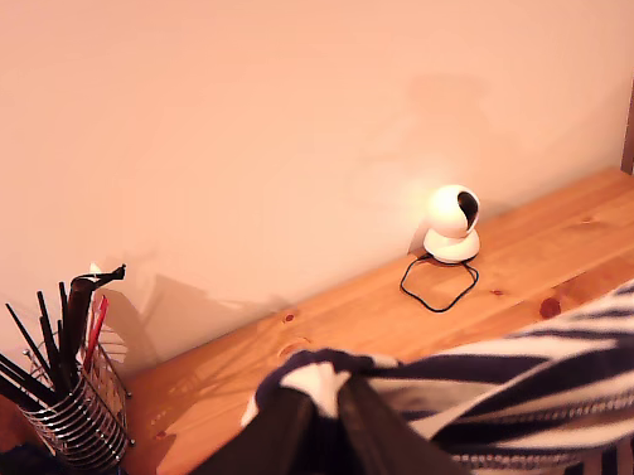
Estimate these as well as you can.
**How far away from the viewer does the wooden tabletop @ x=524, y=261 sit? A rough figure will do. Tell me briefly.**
Maybe 88 cm.

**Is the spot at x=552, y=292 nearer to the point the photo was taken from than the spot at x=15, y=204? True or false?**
false

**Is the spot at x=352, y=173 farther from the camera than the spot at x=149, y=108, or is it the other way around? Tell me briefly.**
The spot at x=352, y=173 is deeper.

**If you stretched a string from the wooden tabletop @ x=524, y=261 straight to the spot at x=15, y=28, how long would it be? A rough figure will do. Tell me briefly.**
Straight line: 74 cm.

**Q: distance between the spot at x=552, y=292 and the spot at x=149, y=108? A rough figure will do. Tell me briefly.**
That's roughly 60 cm.

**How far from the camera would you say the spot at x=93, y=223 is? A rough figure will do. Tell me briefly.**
It's roughly 73 cm from the lens.

